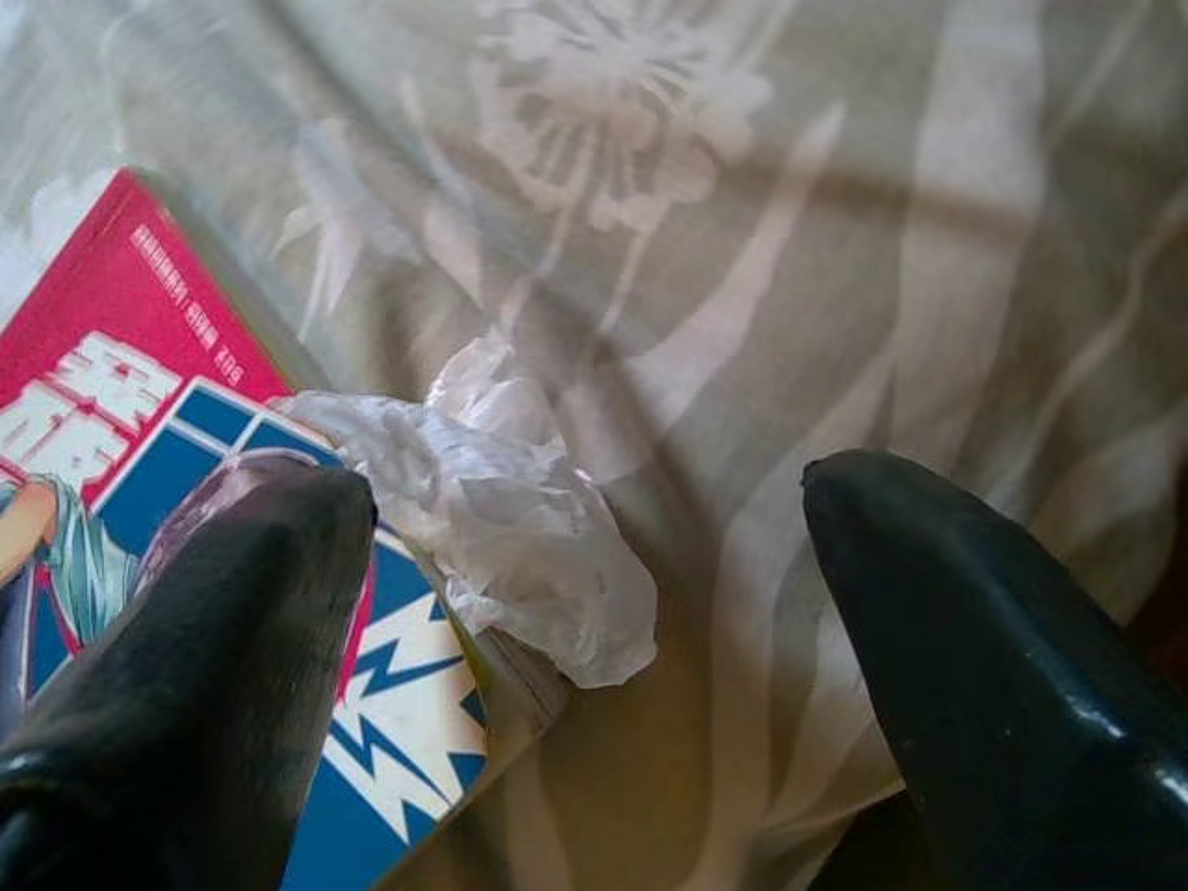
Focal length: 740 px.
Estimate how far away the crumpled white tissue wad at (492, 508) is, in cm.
13.2
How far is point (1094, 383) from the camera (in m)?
0.124
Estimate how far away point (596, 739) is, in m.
0.137
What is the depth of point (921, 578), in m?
0.072
